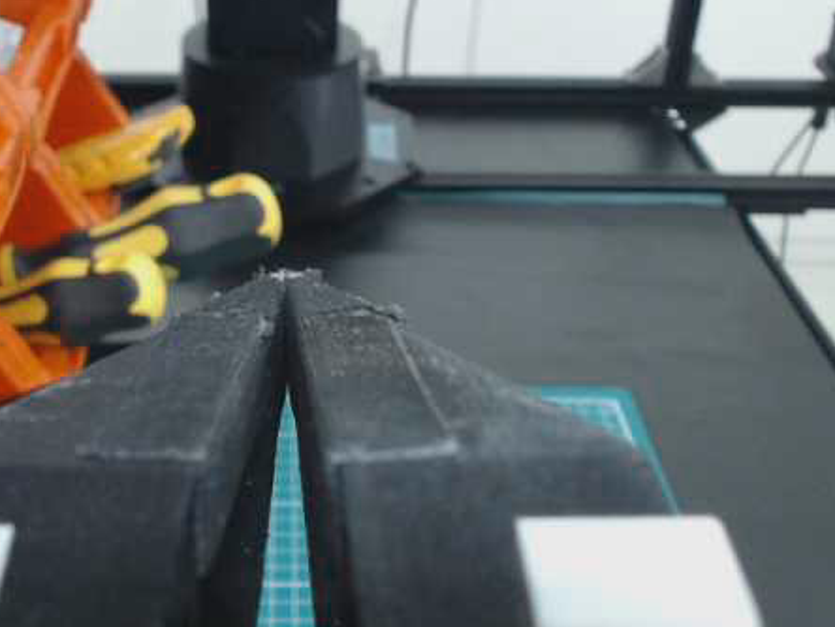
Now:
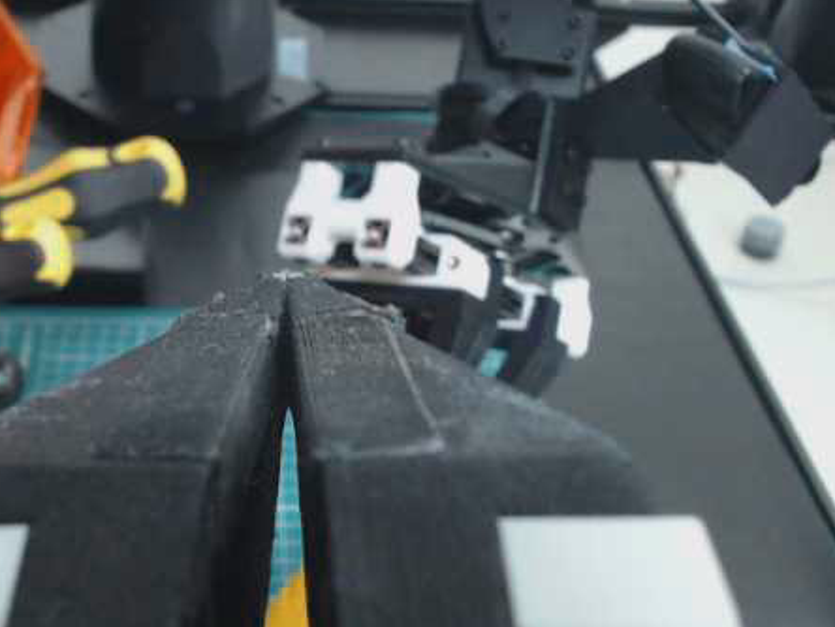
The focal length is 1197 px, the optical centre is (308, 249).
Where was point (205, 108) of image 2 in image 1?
[296, 189]
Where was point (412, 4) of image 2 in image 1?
[501, 93]
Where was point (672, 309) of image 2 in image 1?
[795, 379]
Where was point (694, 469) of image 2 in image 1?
out of view
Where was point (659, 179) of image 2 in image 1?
[770, 255]
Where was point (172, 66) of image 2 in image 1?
[261, 143]
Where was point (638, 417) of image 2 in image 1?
[768, 487]
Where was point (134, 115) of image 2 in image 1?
hidden
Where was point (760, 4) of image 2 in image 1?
out of view
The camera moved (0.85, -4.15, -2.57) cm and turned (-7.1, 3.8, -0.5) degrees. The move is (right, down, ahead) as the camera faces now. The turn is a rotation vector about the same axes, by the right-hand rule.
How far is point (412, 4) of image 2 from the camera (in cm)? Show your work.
Match in image 1: (501, 93)
Lens distortion: small
Without the rotation = (501, 93) rotated by (7.1, -3.8, 0.5) degrees = (426, -58)
Shift in y = -58 - 4 = -62 px
Pixels from centre = -58 - 249 = -307 px
Depth = (focal length * move down - pixels from centre * move ahead) / shift = (1197 * (-4.15) - (-307) * (-2.57)) / (-62) = (-4967.55 - 788.99) / (-62) = -5756.54 / (-62) = 92.8 cm
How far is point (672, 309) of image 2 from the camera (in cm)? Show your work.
Match in image 1: (795, 379)
Lens distortion: small
Without the rotation = (795, 379) rotated by (7.1, -3.8, 0.5) degrees = (702, 233)
Shift in y = 233 - 309 = -76 px
Pixels from centre = 233 - 249 = -16 px
Depth = (focal length * move down - pixels from centre * move ahead) / shift = (1197 * (-4.15) - (-16) * (-2.57)) / (-76) = (-4967.55 - 41.12) / (-76) = -5008.67 / (-76) = 65.9 cm
